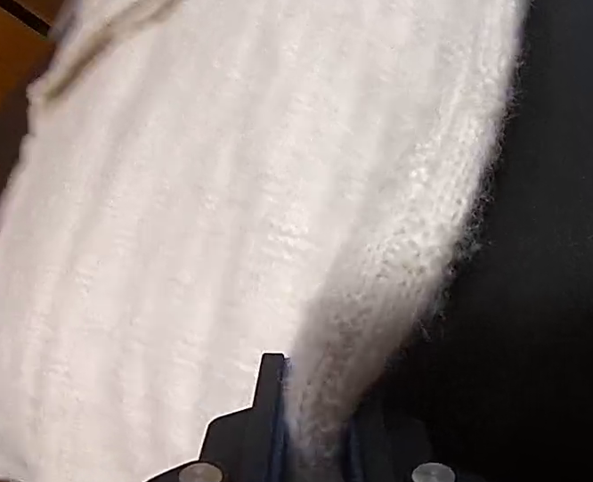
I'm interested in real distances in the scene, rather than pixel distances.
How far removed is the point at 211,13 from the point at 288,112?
0.126m

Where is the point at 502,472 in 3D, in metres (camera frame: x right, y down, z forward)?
(0.044, 0.050, 0.104)

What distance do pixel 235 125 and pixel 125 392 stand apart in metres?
0.101

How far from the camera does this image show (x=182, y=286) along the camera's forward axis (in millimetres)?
171

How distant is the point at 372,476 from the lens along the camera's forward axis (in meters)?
0.077

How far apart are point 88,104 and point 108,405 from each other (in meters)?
0.234

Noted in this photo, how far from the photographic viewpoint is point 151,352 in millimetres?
168

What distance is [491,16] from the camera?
13.8 centimetres

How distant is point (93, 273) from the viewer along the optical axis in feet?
0.734

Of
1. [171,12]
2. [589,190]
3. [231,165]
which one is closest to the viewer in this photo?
[589,190]

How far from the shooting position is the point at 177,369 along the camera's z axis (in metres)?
0.155

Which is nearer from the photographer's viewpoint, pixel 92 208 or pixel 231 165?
pixel 231 165

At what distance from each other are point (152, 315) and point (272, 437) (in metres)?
0.098

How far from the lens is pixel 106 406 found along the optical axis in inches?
7.00

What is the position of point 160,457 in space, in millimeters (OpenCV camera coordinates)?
(-40, 63, 148)

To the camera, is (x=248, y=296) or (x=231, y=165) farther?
(x=231, y=165)

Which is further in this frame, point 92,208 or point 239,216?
point 92,208

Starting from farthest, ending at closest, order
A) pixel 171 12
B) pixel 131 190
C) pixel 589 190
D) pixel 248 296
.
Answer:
pixel 171 12 → pixel 131 190 → pixel 248 296 → pixel 589 190

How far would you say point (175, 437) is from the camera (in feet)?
0.479

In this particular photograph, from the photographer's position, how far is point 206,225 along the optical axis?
177 millimetres

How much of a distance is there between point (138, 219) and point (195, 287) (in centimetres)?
5.9

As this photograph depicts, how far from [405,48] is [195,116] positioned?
100 millimetres

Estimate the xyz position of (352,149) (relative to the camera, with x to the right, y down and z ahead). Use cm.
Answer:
(1.5, -2.5, 14.8)
